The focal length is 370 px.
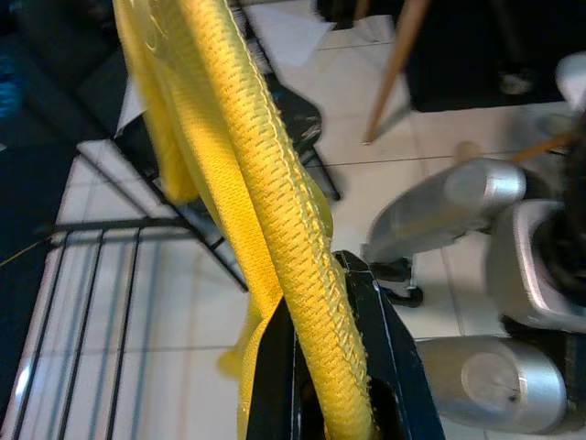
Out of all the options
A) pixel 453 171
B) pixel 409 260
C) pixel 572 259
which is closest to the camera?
pixel 572 259

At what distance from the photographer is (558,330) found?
344 mm

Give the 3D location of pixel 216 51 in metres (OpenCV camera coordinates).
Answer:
(-0.013, -0.027, 0.060)

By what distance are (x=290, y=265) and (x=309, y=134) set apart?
2.473 ft

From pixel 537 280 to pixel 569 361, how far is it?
0.283 ft

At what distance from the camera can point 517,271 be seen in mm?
338

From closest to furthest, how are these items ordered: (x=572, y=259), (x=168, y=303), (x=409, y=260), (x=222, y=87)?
1. (x=222, y=87)
2. (x=572, y=259)
3. (x=409, y=260)
4. (x=168, y=303)

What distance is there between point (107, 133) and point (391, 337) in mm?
713

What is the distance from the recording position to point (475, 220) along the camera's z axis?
43.3cm

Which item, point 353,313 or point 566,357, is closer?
point 353,313

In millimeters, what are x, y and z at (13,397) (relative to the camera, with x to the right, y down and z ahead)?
(-695, 436, 910)

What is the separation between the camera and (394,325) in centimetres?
7.0

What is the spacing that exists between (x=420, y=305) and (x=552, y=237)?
641mm

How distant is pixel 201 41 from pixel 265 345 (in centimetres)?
5.5

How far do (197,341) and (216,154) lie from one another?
3.004 feet

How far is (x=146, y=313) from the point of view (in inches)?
38.41

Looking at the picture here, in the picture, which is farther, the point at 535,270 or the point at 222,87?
the point at 535,270

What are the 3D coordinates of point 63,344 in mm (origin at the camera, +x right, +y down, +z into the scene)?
(-605, 323, 961)

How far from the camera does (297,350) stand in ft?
0.223

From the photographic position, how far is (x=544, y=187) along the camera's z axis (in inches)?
16.47

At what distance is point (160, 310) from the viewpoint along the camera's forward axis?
0.978m

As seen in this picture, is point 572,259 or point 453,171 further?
point 453,171

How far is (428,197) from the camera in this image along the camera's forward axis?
493 mm
